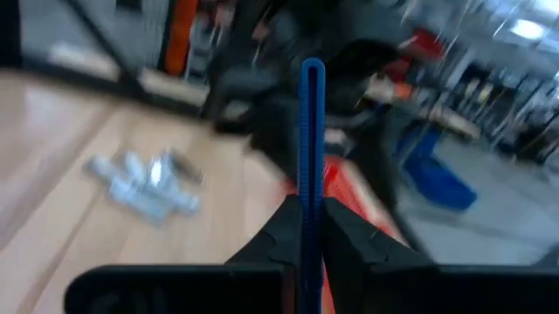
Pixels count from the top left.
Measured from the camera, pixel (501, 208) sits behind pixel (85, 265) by 308.8 centimetres.
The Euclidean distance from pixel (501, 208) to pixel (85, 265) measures 422.5 centimetres.
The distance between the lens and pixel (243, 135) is 21.7 centimetres.
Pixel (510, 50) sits 445.0 centimetres from the camera.
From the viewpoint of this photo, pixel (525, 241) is 288.5 centimetres away.
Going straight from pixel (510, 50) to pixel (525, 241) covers 323.1 centimetres.
